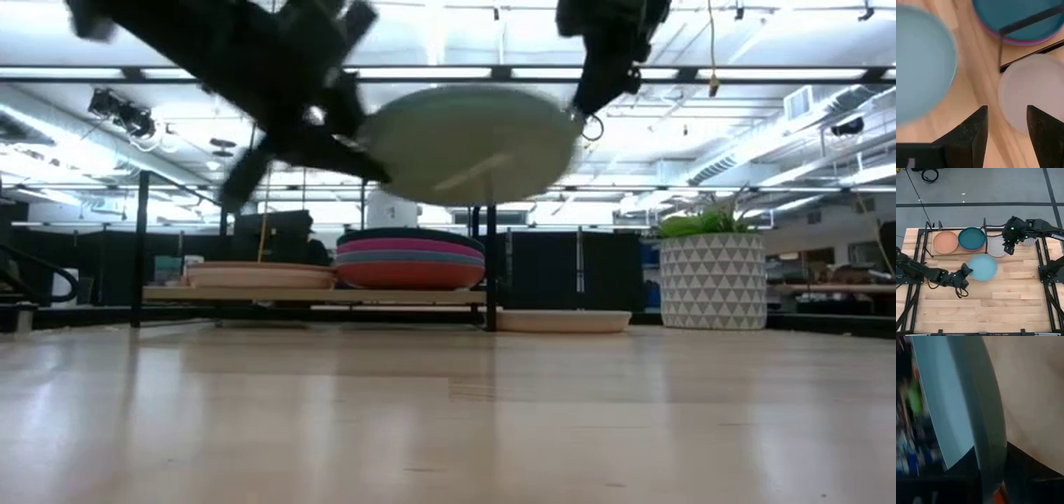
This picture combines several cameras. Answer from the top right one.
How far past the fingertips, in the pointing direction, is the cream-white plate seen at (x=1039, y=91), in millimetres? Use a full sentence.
Moving straight along its axis, the tool tip reaches the level of the cream-white plate seen at (x=1039, y=91) after 230 mm.
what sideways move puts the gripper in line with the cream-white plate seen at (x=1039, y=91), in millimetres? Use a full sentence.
Lining my fingers up with the cream-white plate seen at (x=1039, y=91) takes a sideways move of 93 mm to the right.
